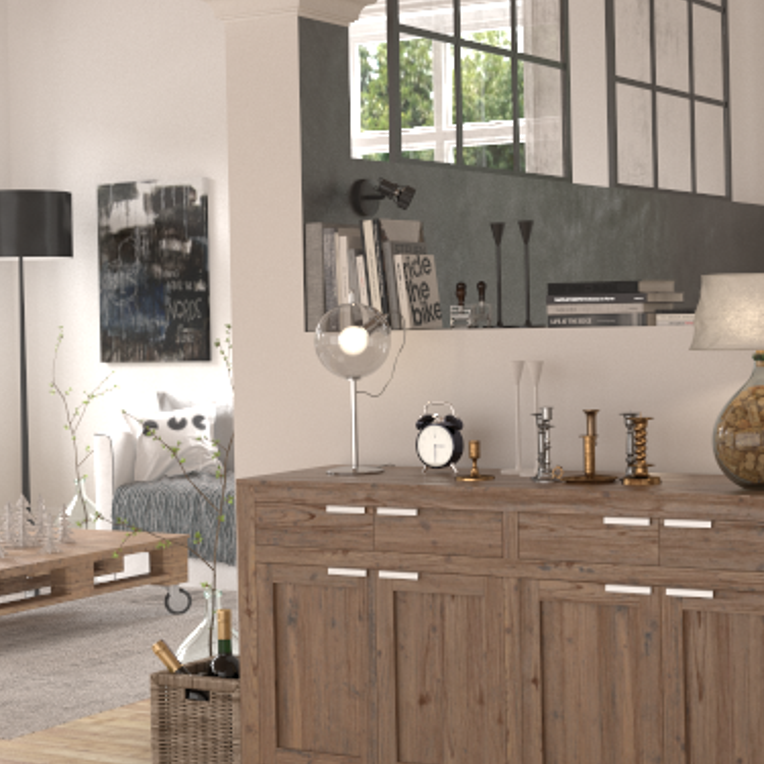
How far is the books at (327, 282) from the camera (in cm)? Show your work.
Opposite edges: (309, 221), (309, 331)
Real size ≈ 28.3 cm
Size in pixels = 331 − 221 = 110 px
Focal length ≈ 1810 px
Depth = focal length × real size / size in pixels = 1810 × 28.3 / 110 = 465.7 cm
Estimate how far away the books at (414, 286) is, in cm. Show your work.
Opposite edges: (411, 252), (423, 329)
Real size ≈ 19.4 cm
Size in pixels = √((423 − 411)² + (329 − 252)²) = 78 px
Depth = focal length × real size / size in pixels = 1810 × 19.4 / 78 = 450.2 cm
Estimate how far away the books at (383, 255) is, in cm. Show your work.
Opposite edges: (387, 218), (404, 327)
Real size ≈ 27.6 cm
Size in pixels = √((404 − 387)² + (327 − 218)²) = 110 px
Depth = focal length × real size / size in pixels = 1810 × 27.6 / 110 = 454.1 cm
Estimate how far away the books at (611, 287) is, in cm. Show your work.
Opposite edges: (547, 290), (674, 287)
Real size ≈ 30.1 cm
Size in pixels = √((674 − 547)² + (290 − 287)²) = 127 px
Depth = focal length × real size / size in pixels = 1810 × 30.1 / 127 = 429.0 cm
